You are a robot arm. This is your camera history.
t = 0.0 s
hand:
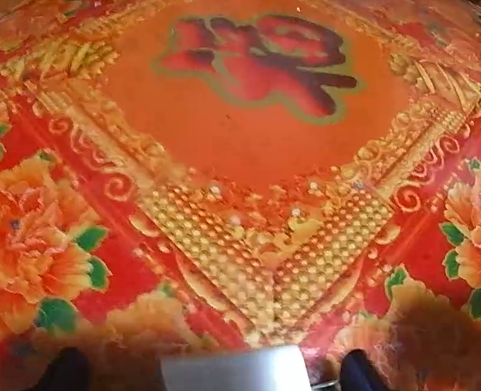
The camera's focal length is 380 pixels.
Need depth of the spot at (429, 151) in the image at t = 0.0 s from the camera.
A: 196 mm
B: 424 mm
A: 196 mm

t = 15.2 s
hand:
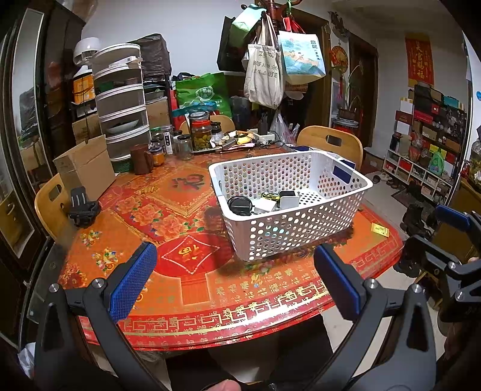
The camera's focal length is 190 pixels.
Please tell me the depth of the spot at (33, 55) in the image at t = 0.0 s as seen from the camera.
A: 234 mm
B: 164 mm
A: 234 mm

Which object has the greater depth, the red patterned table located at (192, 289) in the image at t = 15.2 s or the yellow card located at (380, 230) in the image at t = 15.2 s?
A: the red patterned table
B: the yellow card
B: the yellow card

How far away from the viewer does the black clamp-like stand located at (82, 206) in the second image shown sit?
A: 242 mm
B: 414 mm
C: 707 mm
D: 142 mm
B: 414 mm

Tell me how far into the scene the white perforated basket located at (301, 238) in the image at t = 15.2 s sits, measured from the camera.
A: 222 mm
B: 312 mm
B: 312 mm

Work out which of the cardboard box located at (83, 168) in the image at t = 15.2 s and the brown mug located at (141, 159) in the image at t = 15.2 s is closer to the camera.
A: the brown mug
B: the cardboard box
B: the cardboard box

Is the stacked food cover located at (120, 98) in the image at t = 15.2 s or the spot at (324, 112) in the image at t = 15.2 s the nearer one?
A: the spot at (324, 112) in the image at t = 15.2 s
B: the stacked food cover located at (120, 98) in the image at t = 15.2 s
B: the stacked food cover located at (120, 98) in the image at t = 15.2 s

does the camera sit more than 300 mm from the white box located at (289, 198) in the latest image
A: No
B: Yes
B: Yes

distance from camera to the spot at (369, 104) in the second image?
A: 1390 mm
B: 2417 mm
B: 2417 mm

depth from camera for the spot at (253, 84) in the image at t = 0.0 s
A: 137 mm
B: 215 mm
B: 215 mm

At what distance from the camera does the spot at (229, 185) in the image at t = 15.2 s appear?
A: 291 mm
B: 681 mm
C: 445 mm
C: 445 mm

